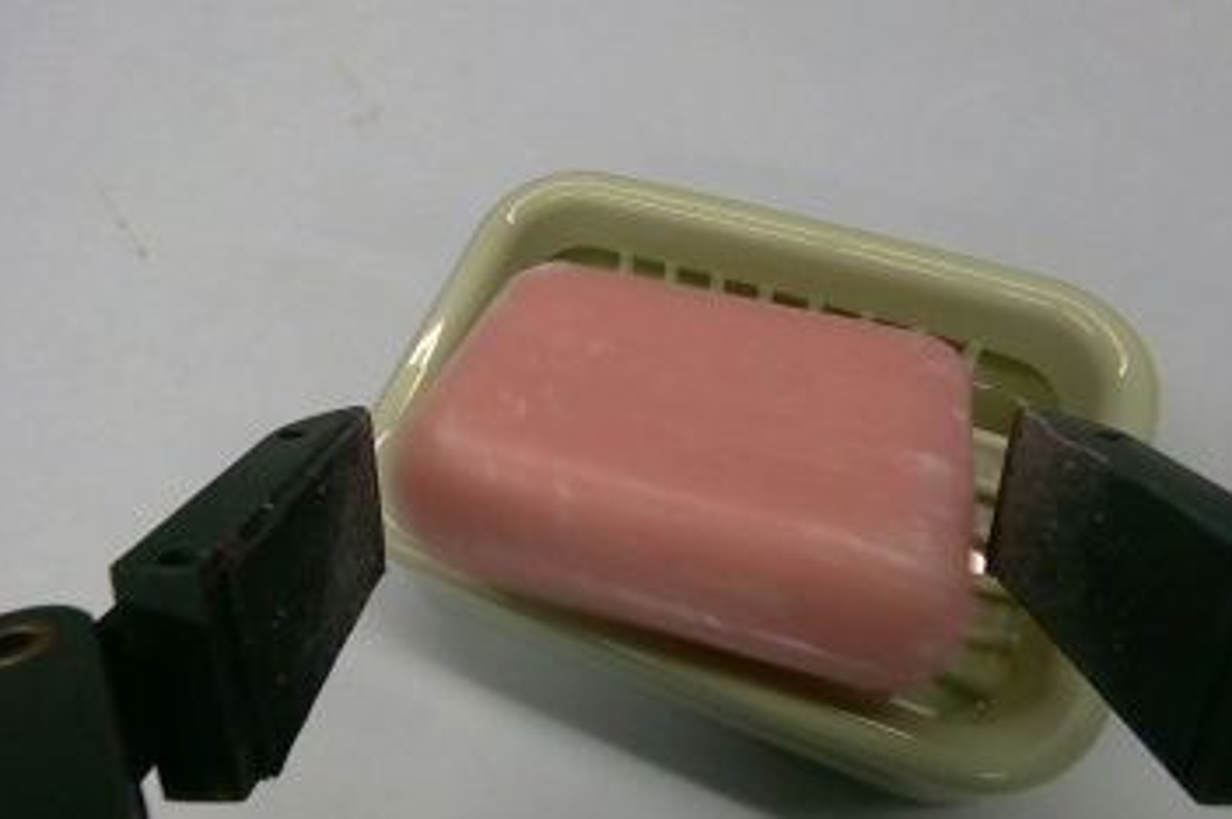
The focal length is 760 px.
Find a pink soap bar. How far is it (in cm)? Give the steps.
Pixel: (680, 456)
Edges: (654, 628), (736, 299)
Size in the image = √((736 − 654)² + (628 − 299)²) = 339 px
Physical size ≈ 5.1 cm
Distance = focal length × physical size / size in the image = 760 × 5.1 / 339 = 11.4 cm
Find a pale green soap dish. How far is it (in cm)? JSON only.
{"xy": [974, 736], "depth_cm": 10.2}
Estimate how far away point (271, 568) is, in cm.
7.0
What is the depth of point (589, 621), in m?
0.12
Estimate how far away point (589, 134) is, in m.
0.20
